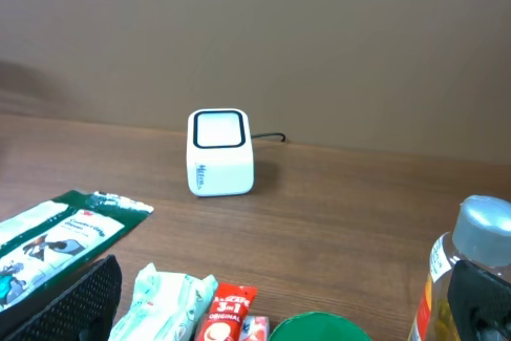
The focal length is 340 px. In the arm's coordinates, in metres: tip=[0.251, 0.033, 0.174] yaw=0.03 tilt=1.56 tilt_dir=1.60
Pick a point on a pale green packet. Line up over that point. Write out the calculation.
Pale green packet: at (173, 297)
Where the gripper would land: below the picture
Gap right in the picture ≈ -0.082 m
Gap up in the picture ≈ 0.122 m
Picture right, in the arm's axes = (cos(yaw), sin(yaw)) = (cos(0.03), sin(0.03)) = (1.000, 0.030)
Picture up, in the arm's axes = (-sin(yaw), cos(yaw)) = (-0.030, 1.000)
Move = gap right * picture right + gap up * picture up = -0.082 * (1.000, 0.030) + 0.122 * (-0.030, 1.000) = (-0.086, 0.120) m
Goal = tip + move = (0.251, 0.033) + (-0.086, 0.120) = (0.165, 0.153) m
Length of the move = sqrt((-0.086)^2 + 0.120^2) = 0.148 m
Lined up before the move (within 0.02 m)? 0.148 >= 0.02, so no
